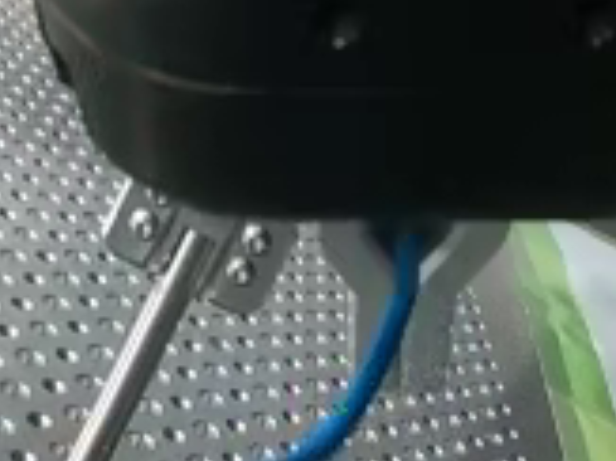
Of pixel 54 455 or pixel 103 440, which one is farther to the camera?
pixel 54 455

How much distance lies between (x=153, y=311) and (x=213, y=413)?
168mm

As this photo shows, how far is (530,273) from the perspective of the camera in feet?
2.24

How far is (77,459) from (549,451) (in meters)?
0.29

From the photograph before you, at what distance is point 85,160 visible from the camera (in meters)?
0.52

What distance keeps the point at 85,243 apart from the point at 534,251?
0.36 metres

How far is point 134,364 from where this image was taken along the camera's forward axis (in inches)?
8.61

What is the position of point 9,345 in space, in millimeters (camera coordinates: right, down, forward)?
(-93, 36, 358)

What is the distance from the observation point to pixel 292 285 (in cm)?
50.3

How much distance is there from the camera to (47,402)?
34.0 cm

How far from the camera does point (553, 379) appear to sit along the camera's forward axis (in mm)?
548

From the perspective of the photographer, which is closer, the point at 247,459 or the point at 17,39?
the point at 247,459

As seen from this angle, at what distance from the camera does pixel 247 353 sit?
42.5 cm

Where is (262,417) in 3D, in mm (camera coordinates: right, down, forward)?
(-16, 64, 392)

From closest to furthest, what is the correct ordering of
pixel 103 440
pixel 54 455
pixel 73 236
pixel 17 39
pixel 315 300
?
pixel 103 440
pixel 54 455
pixel 73 236
pixel 315 300
pixel 17 39

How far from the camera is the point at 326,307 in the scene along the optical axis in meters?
0.50

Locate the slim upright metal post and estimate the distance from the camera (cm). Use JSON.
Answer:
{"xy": [103, 440], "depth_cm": 22.4}

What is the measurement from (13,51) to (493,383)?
0.974 feet
